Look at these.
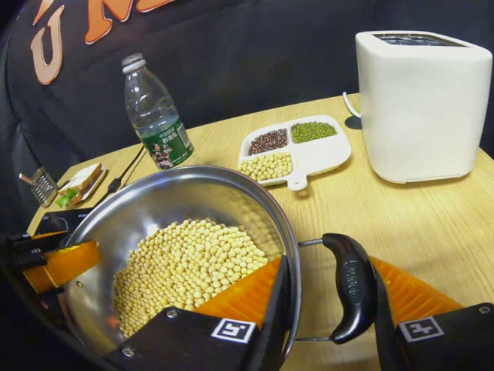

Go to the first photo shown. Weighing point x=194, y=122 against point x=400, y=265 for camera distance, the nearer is point x=400, y=265.
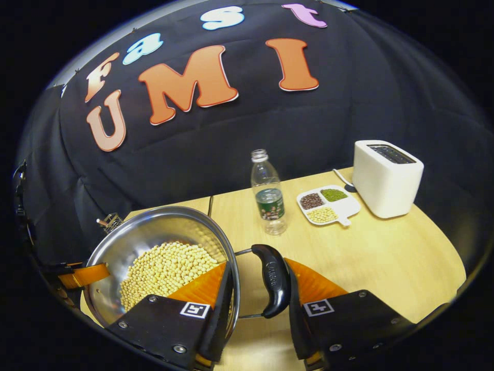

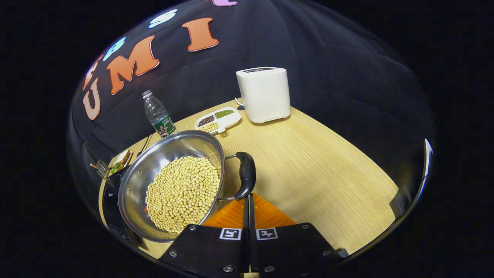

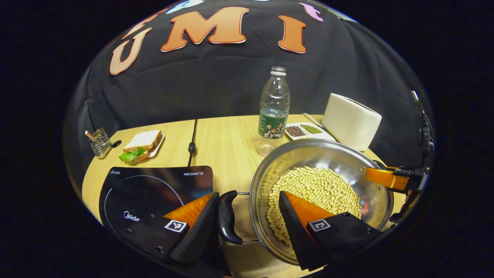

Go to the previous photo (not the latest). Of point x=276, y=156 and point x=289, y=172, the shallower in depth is point x=289, y=172.
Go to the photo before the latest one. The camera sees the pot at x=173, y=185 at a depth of 20.2 cm.
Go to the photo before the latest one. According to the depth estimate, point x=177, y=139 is 26.2 cm from the camera.
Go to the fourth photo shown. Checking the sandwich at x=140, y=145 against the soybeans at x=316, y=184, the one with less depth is the soybeans.
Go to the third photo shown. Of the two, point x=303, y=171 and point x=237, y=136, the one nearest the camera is point x=303, y=171.
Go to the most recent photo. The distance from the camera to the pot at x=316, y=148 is 21.4 cm.
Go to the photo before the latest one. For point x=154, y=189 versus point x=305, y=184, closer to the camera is point x=305, y=184.
